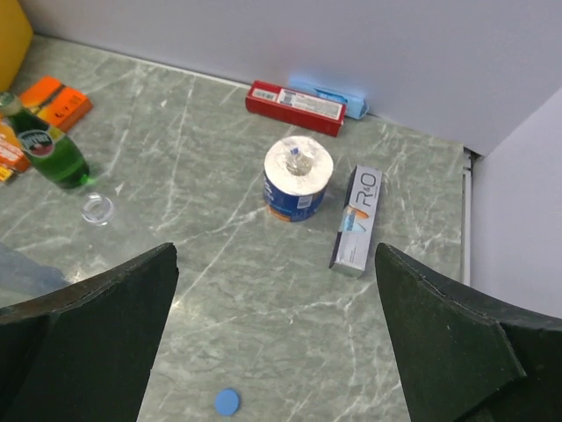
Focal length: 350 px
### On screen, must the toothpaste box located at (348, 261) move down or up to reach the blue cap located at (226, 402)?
Down

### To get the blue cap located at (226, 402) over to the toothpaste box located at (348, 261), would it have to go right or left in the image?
Right

